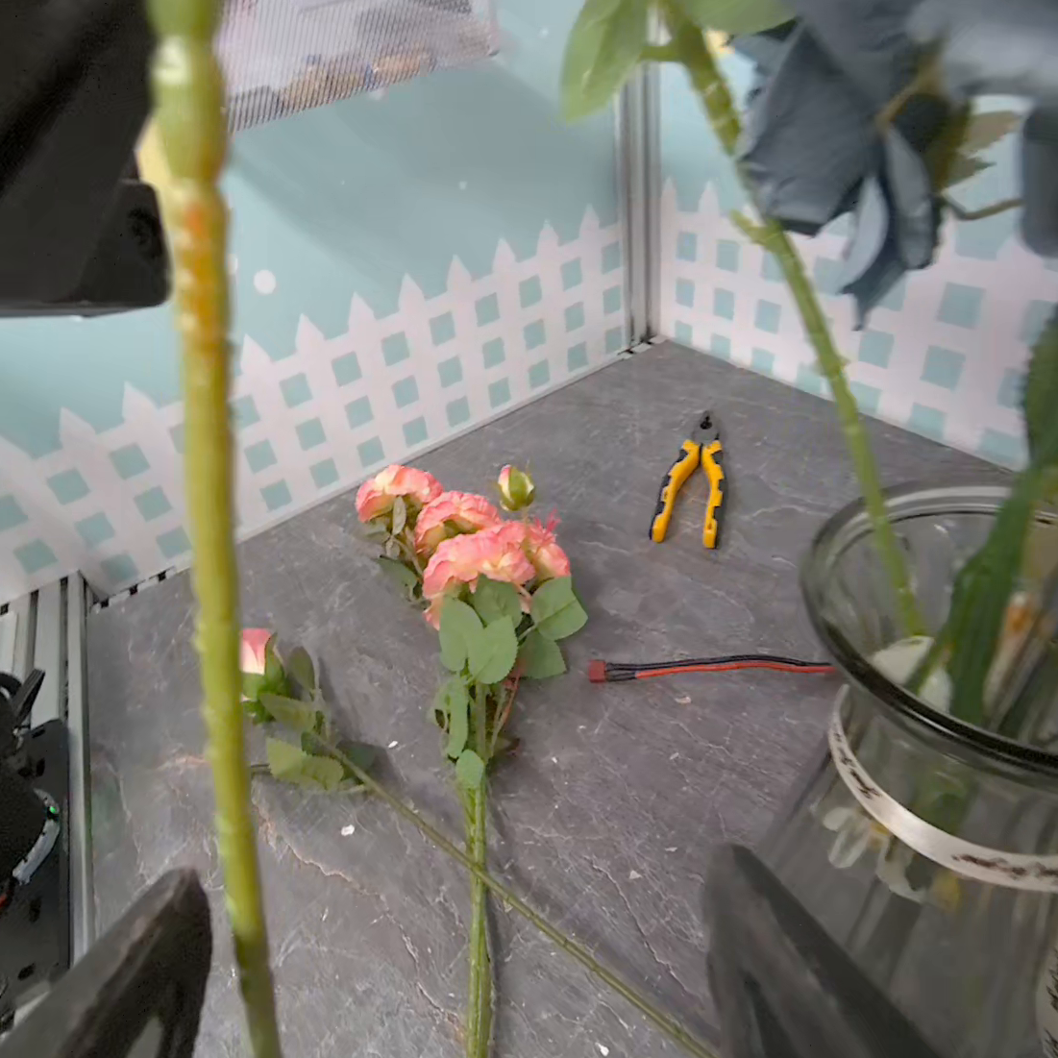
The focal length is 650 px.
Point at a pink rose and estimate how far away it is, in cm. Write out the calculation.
Position in the image: (397, 482)
Edge pixels: (357, 500), (433, 478)
Apparent size = sqrt((433 - 357)**2 + (500 - 478)**2) = 79 px
True size ~ 6.7 cm
Depth = focal length * true size / apparent size = 650 * 6.7 / 79 = 55.1 cm
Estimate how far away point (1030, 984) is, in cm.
20.6
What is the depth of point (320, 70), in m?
0.447
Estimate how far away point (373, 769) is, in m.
0.426
